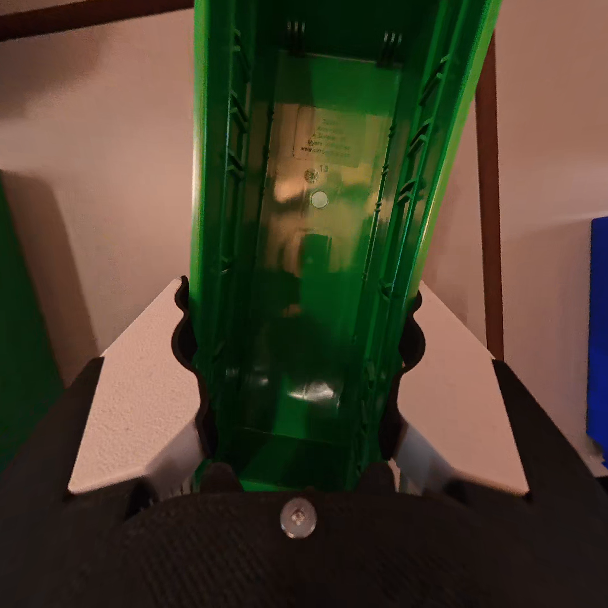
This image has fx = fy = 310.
[INFO] the green bin @ [332, 189] distance to camera (inches): 7.8
[INFO] the pale sticker @ [326, 137] distance to camera (inches): 7.5
[INFO] the beige table @ [121, 141] distance to camera (inches): 12.0
[INFO] the spot at pixel [180, 409] distance to camera (inches): 2.8
[INFO] the spot at pixel [143, 13] distance to camera (inches): 11.2
[INFO] the spot at pixel [494, 291] distance to camera (inches): 13.8
